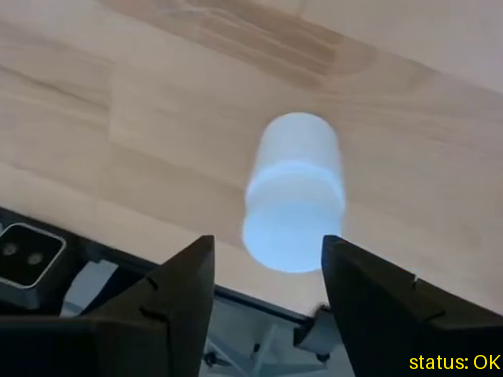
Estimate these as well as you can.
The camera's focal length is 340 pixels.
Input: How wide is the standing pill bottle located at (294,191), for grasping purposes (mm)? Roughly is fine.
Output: 36 mm
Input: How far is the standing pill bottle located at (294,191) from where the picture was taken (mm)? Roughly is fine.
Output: 118 mm
